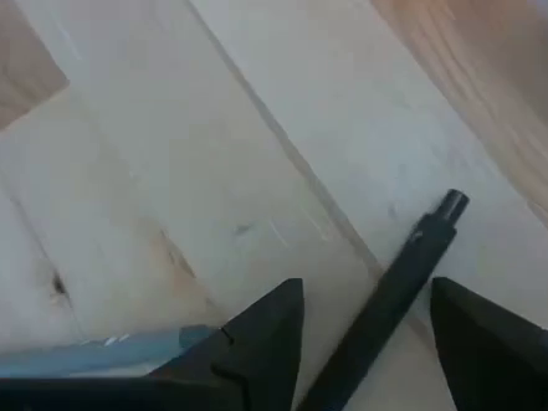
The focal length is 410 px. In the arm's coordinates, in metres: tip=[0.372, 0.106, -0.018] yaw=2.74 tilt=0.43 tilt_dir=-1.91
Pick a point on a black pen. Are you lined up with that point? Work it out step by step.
Black pen: pixel (393, 296)
Spot straight below the gripper: (368, 295)
Gap right in the image ≈ 0.006 m
Gap up in the image ≈ 0.001 m
Image right, in the arm's axes = (cos(yaw), sin(yaw)) = (cos(2.74), sin(2.74)) = (-0.920, 0.391)
Image up, in the arm's axes = (-sin(yaw), cos(yaw)) = (-0.391, -0.920)
Move = gap right * image right + gap up * image up = 0.006 * (-0.920, 0.391) + 0.001 * (-0.391, -0.920) = (-0.006, 0.001) m
Target = tip + move = (0.372, 0.106) + (-0.006, 0.001) = (0.366, 0.107) m
Length of the move = sqrt((-0.006)^2 + 0.001^2) = 0.006 m
Lined up (within 0.02 m)? 0.006 < 0.02, so yes
